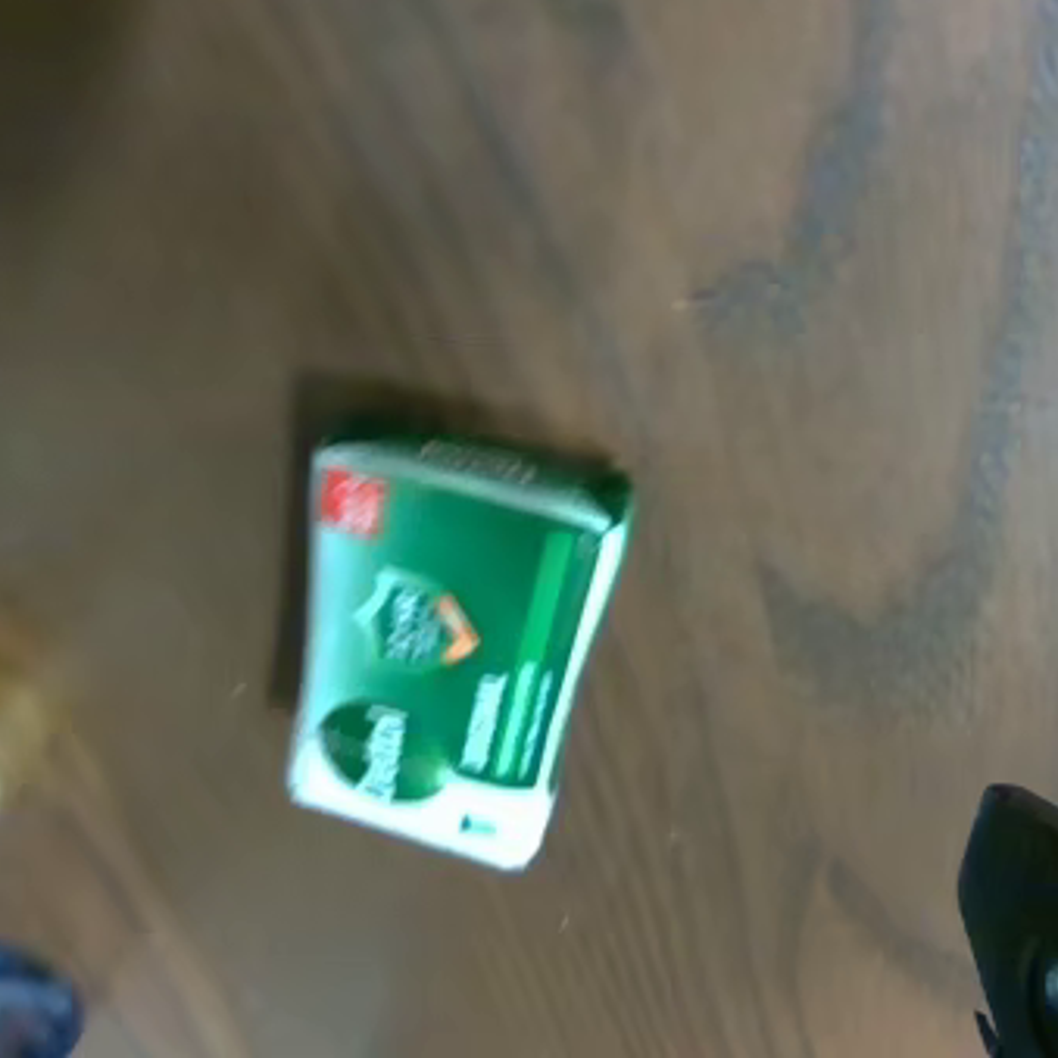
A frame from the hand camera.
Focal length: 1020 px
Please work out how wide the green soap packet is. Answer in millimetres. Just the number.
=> 51
